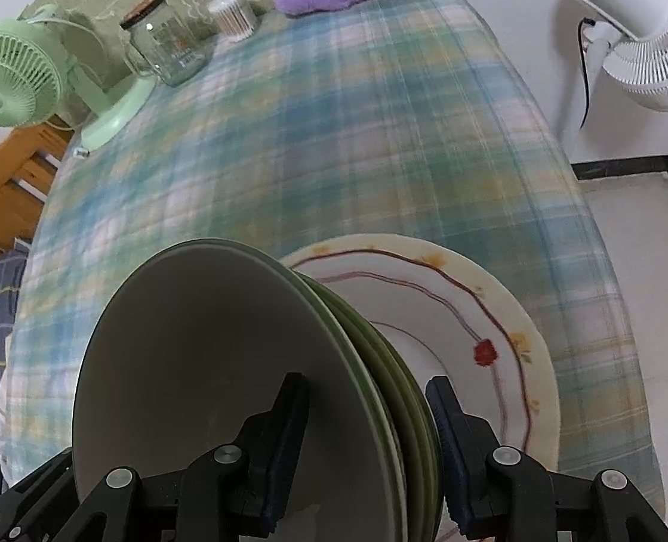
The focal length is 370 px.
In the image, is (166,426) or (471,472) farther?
(166,426)

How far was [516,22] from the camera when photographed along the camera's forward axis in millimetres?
493

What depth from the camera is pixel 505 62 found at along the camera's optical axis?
0.289 metres

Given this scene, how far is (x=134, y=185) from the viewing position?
0.385m

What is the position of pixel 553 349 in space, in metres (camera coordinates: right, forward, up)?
(0.128, 0.185, -0.045)

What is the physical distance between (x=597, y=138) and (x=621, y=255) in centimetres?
34.1

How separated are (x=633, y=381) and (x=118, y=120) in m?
0.671

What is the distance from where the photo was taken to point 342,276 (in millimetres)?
198

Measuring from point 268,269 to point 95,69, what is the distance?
71.6cm

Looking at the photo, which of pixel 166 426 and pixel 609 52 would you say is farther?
pixel 609 52

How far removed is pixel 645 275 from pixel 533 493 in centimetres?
109.2

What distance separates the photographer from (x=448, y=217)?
0.241m

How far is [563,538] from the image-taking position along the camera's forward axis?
13.3 centimetres

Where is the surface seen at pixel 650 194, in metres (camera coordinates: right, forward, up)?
(0.996, 0.830, 0.265)

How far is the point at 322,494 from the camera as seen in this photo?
0.356ft

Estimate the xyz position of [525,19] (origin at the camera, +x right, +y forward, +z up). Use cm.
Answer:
(32.9, 48.3, 46.3)

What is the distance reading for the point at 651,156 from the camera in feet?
2.551

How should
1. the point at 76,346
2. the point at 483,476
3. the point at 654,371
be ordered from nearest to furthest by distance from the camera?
1. the point at 483,476
2. the point at 76,346
3. the point at 654,371

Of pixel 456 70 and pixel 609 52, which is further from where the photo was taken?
pixel 609 52

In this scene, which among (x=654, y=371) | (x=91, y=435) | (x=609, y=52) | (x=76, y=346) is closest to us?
(x=91, y=435)

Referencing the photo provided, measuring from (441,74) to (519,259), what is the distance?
0.201m

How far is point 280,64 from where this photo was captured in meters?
0.388

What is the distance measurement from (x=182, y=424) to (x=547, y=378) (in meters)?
0.162
